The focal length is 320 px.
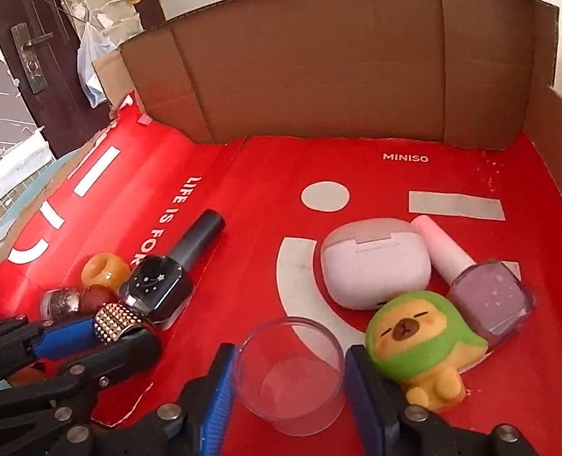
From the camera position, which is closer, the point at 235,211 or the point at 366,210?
the point at 366,210

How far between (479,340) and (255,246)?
5.21 inches

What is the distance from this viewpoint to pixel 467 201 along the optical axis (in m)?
0.184

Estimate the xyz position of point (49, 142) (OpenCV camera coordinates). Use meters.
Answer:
(-0.718, -0.296, 0.775)

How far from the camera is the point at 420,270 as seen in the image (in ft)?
0.423

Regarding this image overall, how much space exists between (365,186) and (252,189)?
80mm

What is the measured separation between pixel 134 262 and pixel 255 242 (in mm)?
92

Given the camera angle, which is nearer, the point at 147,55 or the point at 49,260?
the point at 49,260

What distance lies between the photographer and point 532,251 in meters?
0.141

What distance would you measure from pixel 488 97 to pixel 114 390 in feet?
1.009

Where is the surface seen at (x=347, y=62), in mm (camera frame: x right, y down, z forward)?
(48, -126, 213)

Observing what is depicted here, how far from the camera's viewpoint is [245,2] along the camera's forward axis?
0.644 feet

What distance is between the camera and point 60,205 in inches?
8.57

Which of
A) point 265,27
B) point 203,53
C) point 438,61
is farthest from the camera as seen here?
point 203,53

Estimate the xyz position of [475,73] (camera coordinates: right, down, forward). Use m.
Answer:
(0.136, -0.117, 0.179)

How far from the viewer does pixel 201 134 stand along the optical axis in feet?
0.990

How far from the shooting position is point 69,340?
0.441 ft

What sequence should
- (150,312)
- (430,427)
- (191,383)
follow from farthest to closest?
1. (150,312)
2. (191,383)
3. (430,427)

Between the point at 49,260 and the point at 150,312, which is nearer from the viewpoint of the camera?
the point at 150,312

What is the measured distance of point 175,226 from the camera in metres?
0.225

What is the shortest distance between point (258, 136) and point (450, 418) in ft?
0.858

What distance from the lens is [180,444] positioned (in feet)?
0.207

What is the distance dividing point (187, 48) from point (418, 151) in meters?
0.212
